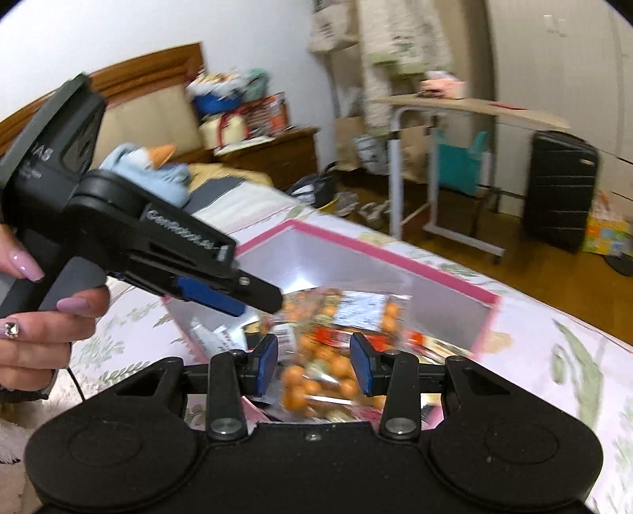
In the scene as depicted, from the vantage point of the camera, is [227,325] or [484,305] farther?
[227,325]

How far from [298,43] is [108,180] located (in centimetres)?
173.7

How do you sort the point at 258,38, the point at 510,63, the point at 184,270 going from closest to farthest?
the point at 184,270, the point at 510,63, the point at 258,38

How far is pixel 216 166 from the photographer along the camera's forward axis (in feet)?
3.506

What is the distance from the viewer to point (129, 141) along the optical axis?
93.6 cm

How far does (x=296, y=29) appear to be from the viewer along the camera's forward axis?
4.045 ft

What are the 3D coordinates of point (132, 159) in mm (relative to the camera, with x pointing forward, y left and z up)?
(773, 574, 369)

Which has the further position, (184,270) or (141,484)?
(184,270)

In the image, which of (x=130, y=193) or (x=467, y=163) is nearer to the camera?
(x=130, y=193)

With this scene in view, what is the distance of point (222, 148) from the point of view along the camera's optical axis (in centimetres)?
110.4

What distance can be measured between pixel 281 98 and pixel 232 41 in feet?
1.456

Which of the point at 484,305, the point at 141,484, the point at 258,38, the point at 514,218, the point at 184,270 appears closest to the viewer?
the point at 141,484

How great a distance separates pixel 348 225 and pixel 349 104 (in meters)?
1.363

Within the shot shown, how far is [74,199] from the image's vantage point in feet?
0.308

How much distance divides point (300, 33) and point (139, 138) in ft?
3.544

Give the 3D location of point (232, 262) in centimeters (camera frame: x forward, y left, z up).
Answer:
(16.4, 4.5, 0.7)

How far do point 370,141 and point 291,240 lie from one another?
1269 mm

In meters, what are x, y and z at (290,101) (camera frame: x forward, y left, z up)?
(1.449, 0.114, 0.968)

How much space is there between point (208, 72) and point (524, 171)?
5.301 feet

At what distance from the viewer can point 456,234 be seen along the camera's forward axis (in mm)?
1179

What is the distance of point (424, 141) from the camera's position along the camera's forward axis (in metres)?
1.213

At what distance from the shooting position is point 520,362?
279 mm

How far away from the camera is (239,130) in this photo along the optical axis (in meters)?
1.144
